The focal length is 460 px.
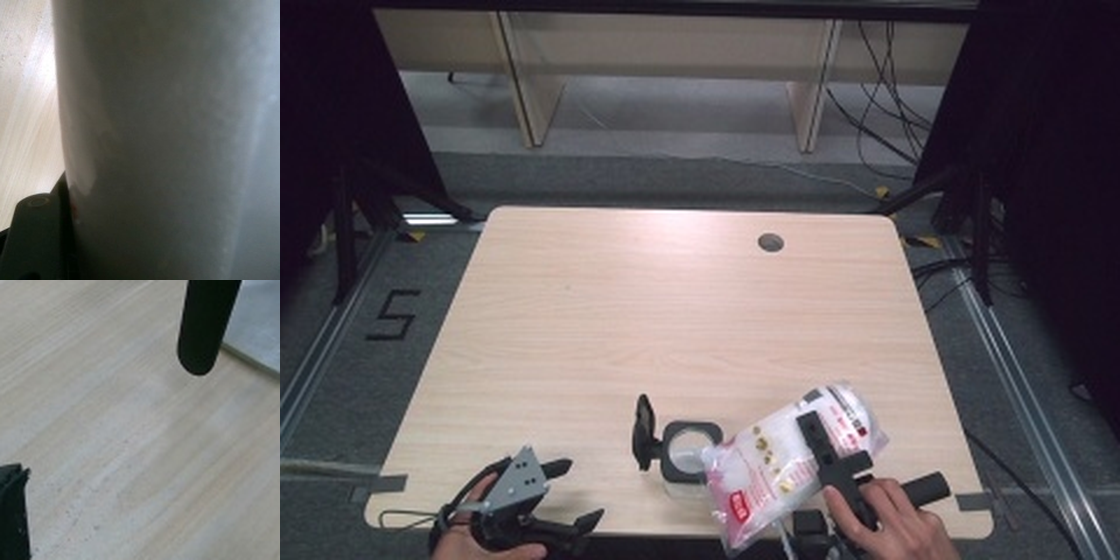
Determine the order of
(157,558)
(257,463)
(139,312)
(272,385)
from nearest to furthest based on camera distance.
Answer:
(157,558)
(257,463)
(272,385)
(139,312)

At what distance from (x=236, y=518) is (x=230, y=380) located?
6.3 cm

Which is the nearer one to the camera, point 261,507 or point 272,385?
point 261,507

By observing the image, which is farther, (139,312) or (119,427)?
(139,312)

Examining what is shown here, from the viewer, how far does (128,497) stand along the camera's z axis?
6.07 inches

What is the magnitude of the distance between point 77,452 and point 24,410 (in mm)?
29

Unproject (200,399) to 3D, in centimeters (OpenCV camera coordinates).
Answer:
(2.4, -0.8, 18.3)

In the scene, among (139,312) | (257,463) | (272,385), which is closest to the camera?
(257,463)

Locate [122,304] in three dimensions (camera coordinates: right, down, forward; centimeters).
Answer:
(-0.8, -5.3, 22.0)

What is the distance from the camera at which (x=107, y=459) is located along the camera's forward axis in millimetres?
164

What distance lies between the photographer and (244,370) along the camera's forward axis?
0.639ft

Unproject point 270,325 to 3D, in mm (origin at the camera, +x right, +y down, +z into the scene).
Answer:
(51, -36, 179)

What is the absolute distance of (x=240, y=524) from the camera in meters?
0.149

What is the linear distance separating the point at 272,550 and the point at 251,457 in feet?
0.120

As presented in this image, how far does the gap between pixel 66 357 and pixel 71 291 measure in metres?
0.045

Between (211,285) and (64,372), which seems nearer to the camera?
(211,285)

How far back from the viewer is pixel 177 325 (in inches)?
8.33

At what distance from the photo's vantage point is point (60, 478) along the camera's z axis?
158mm

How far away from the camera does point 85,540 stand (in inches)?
5.67

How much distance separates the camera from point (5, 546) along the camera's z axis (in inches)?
3.35

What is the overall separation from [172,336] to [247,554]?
0.104 m

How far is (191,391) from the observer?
7.33 inches

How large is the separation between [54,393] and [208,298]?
0.071 metres
